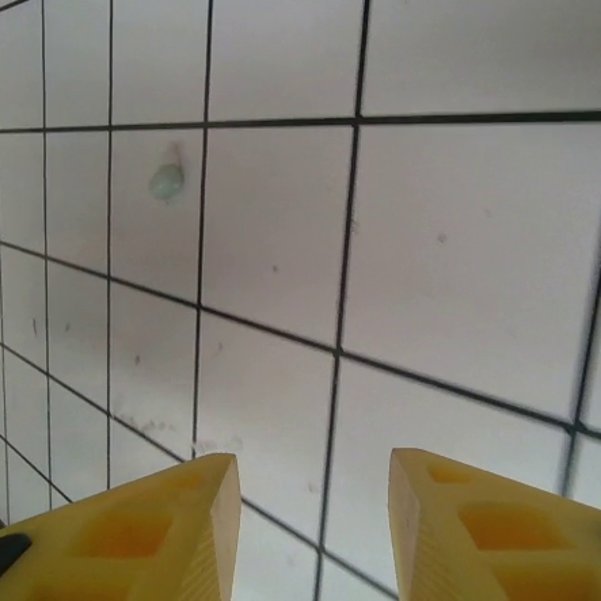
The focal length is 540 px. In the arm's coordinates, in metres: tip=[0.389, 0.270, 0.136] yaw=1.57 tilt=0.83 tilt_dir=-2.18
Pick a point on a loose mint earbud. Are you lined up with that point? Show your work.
Loose mint earbud: pixel (166, 181)
Spot straight below the gripper: (545, 370)
Gap right in the image ≈ -0.198 m
Gap up in the image ≈ 0.087 m
Image right, in the arm's axes = (cos(yaw), sin(yaw)) = (cos(1.57), sin(1.57)) = (0.001, 1.000)
Image up, in the arm's axes = (-sin(yaw), cos(yaw)) = (-1.000, 0.001)
Move = gap right × image right + gap up × image up = -0.198 × (0.001, 1.000) + 0.087 × (-1.000, 0.001) = (-0.087, -0.198) m
Target = tip + move = (0.389, 0.270) + (-0.087, -0.198) = (0.302, 0.072) m
Length of the move = √((-0.087)² + (-0.198)²) = 0.216 m
Lined up (within 0.02 m)? 0.216 ≥ 0.02, so no
